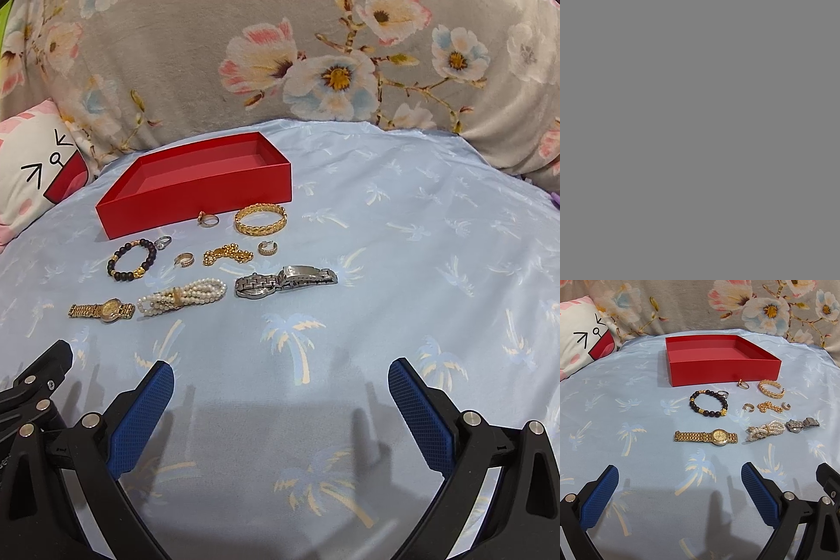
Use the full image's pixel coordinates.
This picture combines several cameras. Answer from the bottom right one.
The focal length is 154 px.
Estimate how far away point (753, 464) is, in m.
0.150
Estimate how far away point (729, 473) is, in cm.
14.6
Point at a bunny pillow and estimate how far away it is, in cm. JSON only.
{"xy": [571, 338], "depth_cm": 37.2}
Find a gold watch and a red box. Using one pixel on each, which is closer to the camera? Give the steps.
Gold watch: at (706, 436), depth ~ 18.1 cm
Red box: at (722, 360), depth ~ 25.4 cm
Depths: 18.1 < 25.4
Answer: gold watch
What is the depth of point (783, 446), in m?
0.162
